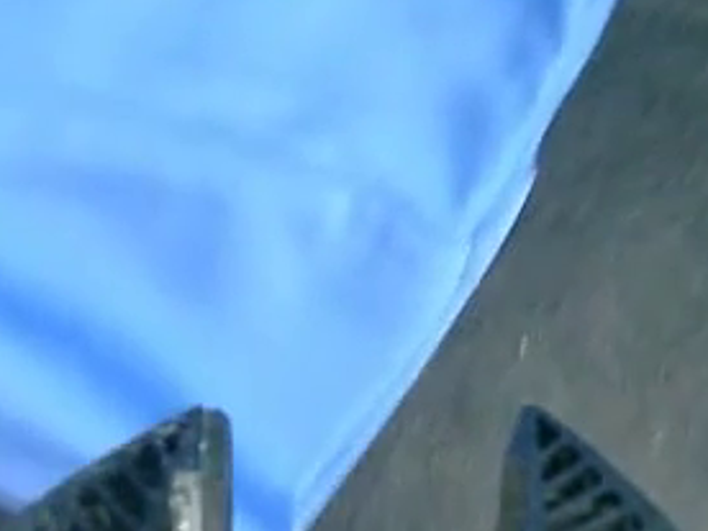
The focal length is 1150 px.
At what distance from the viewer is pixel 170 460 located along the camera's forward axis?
4.85 inches

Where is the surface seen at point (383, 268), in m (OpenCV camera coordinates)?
(0.006, 0.000, 0.217)

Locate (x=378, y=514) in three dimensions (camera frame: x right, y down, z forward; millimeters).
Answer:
(5, 50, 233)

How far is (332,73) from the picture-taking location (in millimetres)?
209

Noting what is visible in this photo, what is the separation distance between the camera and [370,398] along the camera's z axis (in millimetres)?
223

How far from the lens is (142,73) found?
0.673 ft

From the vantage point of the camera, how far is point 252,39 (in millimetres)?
206

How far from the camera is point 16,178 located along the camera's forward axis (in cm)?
20.8

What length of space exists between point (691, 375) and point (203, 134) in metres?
0.107

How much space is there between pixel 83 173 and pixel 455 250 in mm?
70

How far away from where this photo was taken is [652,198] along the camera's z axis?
0.729 feet

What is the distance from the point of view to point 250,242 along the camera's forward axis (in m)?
0.215

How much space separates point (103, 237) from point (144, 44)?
3.6cm

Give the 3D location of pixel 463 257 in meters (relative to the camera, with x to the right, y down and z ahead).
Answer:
(0.020, -0.001, 0.219)

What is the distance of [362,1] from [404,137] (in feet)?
0.084

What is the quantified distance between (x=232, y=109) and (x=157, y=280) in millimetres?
35

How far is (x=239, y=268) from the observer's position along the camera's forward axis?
8.49 inches

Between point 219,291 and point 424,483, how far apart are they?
5.8 centimetres
